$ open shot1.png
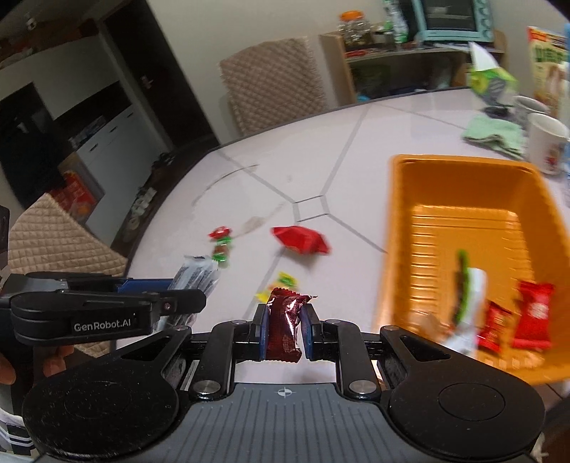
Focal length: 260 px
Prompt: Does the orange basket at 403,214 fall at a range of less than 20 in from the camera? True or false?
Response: true

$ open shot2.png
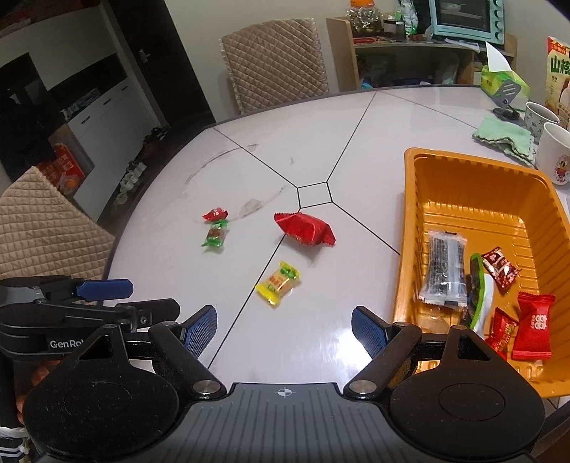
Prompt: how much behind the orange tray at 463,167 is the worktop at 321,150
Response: roughly 7.1 in

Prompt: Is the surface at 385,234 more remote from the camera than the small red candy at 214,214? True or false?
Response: false

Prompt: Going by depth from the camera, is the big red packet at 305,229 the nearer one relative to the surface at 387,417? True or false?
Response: false

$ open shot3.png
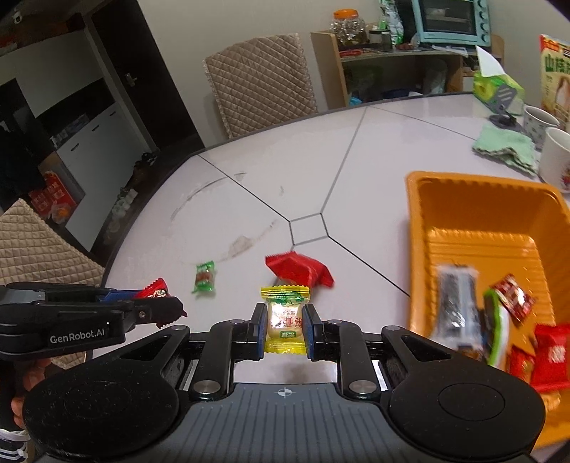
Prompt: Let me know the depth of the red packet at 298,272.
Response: roughly 10.6 in

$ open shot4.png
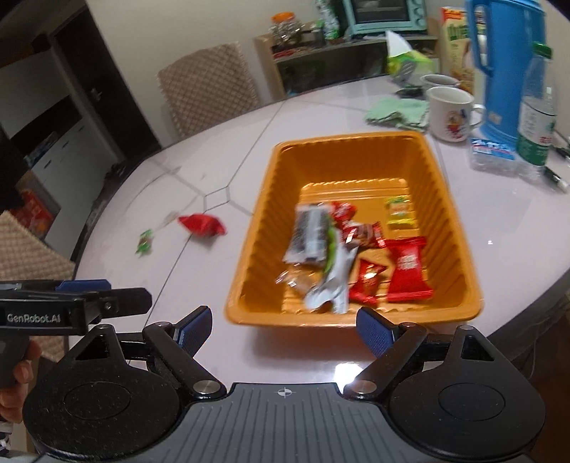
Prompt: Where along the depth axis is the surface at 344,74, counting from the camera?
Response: roughly 51.6 in

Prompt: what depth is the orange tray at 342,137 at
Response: roughly 13.6 in

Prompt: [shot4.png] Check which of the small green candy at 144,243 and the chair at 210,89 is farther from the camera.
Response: the chair

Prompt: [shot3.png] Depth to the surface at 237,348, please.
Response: roughly 3.5 in

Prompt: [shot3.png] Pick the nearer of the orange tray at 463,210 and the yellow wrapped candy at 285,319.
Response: the yellow wrapped candy

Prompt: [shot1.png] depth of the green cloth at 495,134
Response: roughly 13.1 in

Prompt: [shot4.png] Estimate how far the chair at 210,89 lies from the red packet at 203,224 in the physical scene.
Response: roughly 41.7 in

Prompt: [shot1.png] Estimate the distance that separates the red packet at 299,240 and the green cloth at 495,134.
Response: roughly 16.1 in

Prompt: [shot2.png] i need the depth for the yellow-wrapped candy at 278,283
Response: roughly 11.2 in

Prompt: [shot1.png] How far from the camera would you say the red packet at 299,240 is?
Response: roughly 12.8 in

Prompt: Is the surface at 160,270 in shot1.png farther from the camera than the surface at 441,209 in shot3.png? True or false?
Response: true

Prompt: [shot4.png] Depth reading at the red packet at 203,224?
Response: roughly 14.4 in

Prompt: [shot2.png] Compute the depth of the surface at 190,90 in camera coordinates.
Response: roughly 99.4 in

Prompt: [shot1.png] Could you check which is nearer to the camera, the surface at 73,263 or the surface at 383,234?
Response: the surface at 383,234

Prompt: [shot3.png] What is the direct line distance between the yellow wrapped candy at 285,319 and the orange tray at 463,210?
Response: roughly 9.9 in

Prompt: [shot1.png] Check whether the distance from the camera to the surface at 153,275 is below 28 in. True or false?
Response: true

